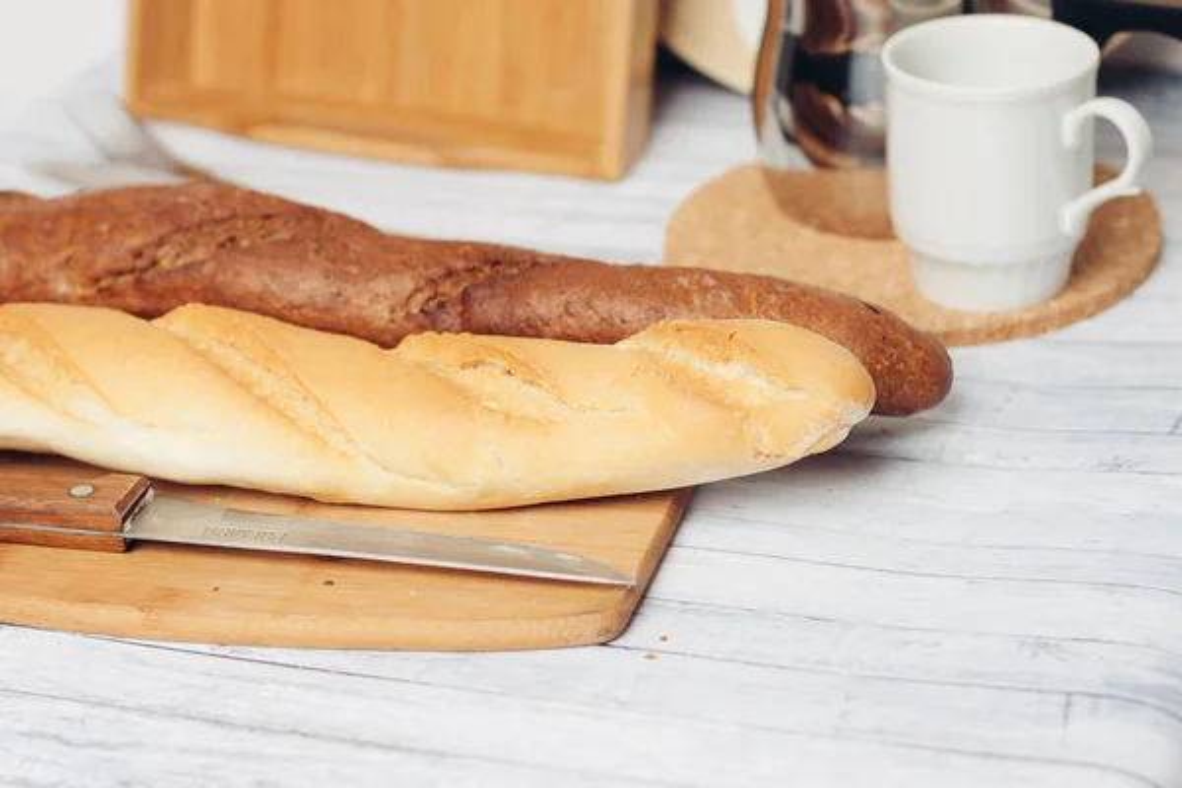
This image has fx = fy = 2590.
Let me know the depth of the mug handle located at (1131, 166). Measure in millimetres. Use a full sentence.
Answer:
Along the camera's viewing axis, the mug handle located at (1131, 166) is 912 millimetres out.
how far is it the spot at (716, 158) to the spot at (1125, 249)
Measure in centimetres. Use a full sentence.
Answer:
The vector from the spot at (716, 158) to the spot at (1125, 249) has a length of 19.5 centimetres.
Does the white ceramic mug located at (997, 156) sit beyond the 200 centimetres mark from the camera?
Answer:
no
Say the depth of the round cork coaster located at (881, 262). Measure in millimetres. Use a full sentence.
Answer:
In camera coordinates, the round cork coaster located at (881, 262) has a depth of 984 millimetres.
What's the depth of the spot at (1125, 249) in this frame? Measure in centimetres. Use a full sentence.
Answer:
The estimated depth of the spot at (1125, 249) from the camera is 98.5 centimetres.
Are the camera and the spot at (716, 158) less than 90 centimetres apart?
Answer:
no
